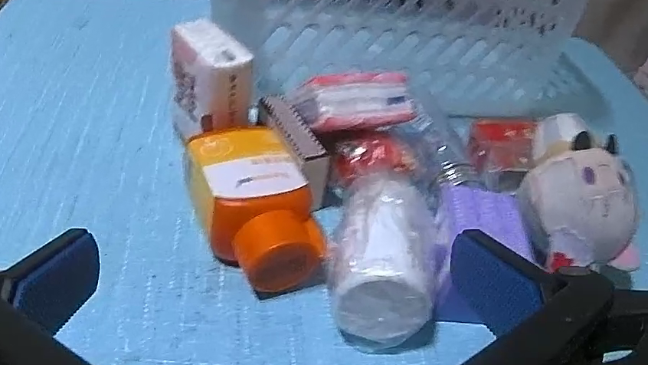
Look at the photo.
> With pixel rows counted downward from the top edge, which has the larger row number, the grey plush toy @ (582, 196) or the red-white packet @ (358, 98)?
A) the red-white packet
B) the grey plush toy
B)
> If the items were listed from top to bottom as they appear in the image, would the red-white packet @ (358, 98) come after the orange bottle @ (254, 196)?
A) yes
B) no
B)
